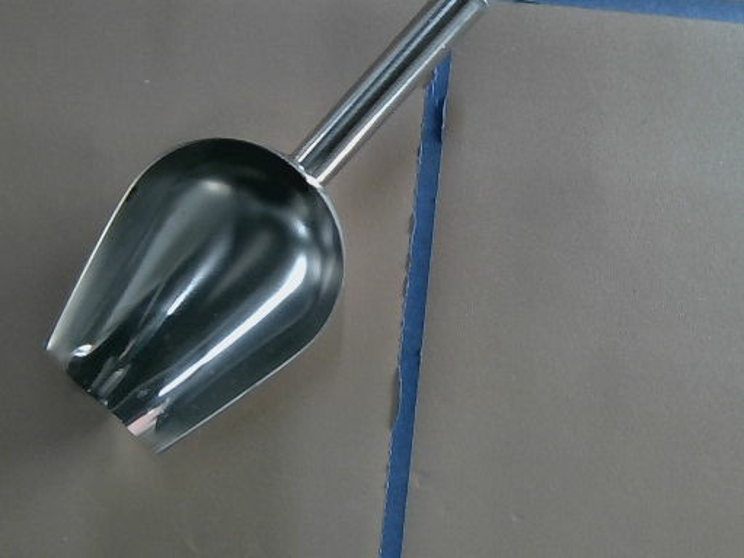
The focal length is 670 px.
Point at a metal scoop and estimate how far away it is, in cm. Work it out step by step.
Pixel: (210, 281)
Endpoints: (90, 394), (484, 0)
Apparent size = sqrt((484 - 90)^2 + (394 - 0)^2) = 557 px
True size ≈ 23.5 cm
Depth = focal length * true size / apparent size = 670 * 23.5 / 557 = 28.3 cm
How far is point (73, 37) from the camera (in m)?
0.308
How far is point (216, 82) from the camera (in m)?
0.309
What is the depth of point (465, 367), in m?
0.313
